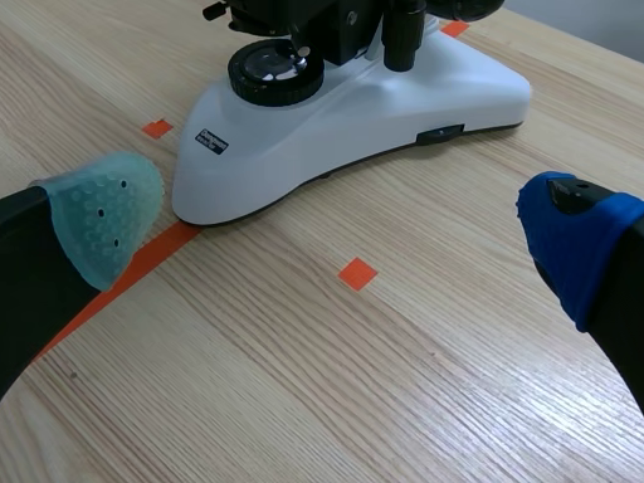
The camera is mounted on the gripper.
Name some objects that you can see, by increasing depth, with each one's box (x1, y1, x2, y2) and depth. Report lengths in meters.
1. orange tape piece: [338, 258, 377, 292], 0.330 m
2. orange tape piece: [36, 221, 203, 358], 0.331 m
3. orange tape piece: [142, 118, 174, 140], 0.408 m
4. orange tape piece: [441, 21, 469, 38], 0.551 m

